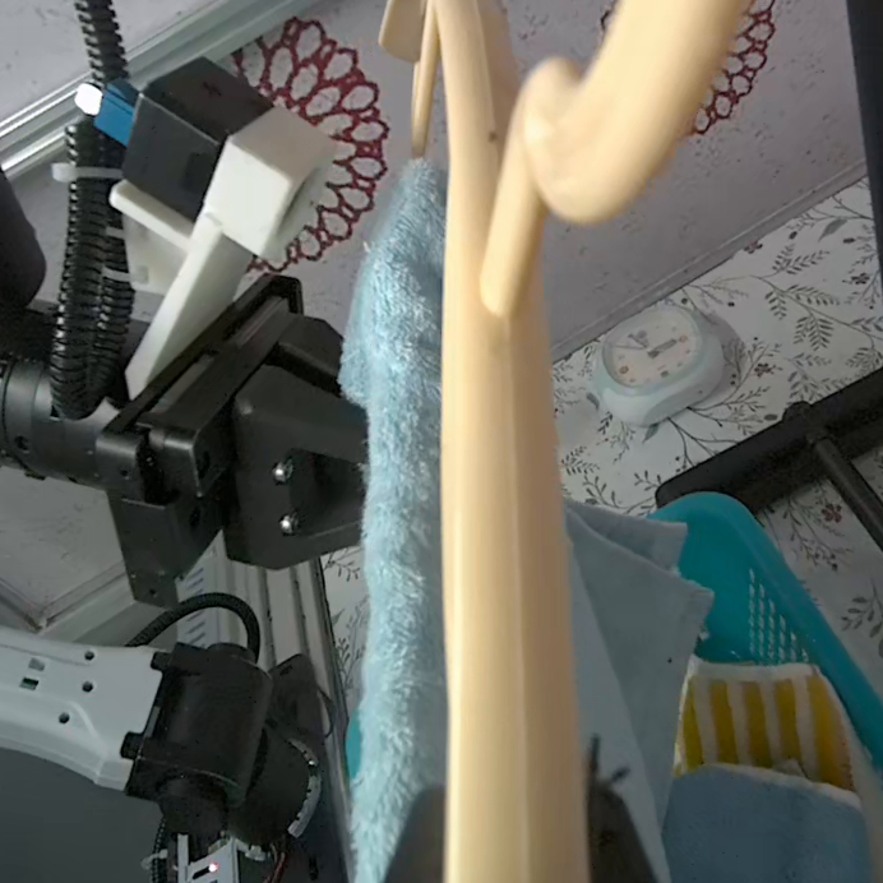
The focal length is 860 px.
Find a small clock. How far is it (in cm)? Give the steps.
Location: (665, 354)
Edge pixels: (593, 395), (722, 331)
Apparent span = sqrt((722 - 593)^2 + (395 - 331)^2) = 144 px
Real span: about 11.7 cm
Depth = focal length * real span / apparent span = 860 * 11.7 / 144 = 69.9 cm
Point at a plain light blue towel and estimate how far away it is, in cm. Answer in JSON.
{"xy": [758, 832], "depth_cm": 36.7}
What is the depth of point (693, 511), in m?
0.51
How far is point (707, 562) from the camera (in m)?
0.51
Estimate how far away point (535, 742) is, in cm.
7.7
